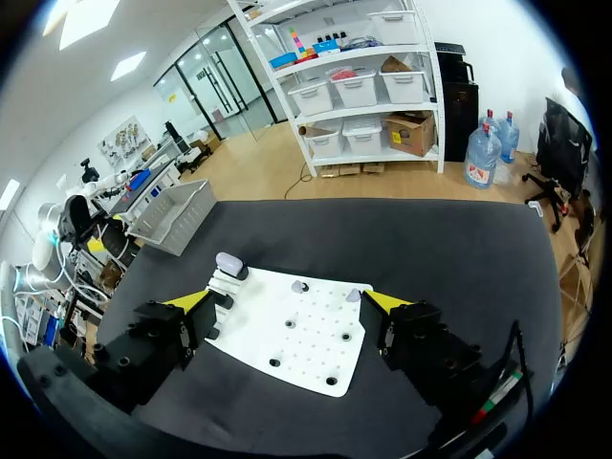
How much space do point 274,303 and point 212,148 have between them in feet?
13.20

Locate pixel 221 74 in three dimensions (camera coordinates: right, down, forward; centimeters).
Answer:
(-110.1, -225.2, 229.9)

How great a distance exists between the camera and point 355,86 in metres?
1.05

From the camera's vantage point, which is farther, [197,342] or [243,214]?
[243,214]

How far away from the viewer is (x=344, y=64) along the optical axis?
128.7cm

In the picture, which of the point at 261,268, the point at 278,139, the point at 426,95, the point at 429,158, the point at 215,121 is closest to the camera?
the point at 261,268

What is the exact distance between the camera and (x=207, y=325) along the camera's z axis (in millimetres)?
90

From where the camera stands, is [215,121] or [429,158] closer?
[429,158]

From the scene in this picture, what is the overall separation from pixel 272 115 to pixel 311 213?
3.50 meters

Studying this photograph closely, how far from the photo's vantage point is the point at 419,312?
2.65 inches

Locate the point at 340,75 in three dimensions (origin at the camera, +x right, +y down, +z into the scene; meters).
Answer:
(0.297, -0.942, 1.011)

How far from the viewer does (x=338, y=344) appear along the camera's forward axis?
21.7 centimetres

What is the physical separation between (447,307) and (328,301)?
0.17m

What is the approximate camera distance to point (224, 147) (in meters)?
3.55

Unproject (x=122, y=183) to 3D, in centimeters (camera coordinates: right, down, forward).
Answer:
(-154.1, -35.9, 130.8)

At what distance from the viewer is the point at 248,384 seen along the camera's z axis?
216 mm

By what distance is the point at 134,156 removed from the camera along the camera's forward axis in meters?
3.04

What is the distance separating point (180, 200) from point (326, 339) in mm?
714

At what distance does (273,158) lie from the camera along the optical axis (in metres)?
2.41

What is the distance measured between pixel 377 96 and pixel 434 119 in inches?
20.69

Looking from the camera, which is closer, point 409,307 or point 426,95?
point 409,307

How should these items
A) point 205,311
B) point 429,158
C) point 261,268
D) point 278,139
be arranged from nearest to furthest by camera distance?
point 205,311
point 261,268
point 429,158
point 278,139

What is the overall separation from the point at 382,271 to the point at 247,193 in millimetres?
1930
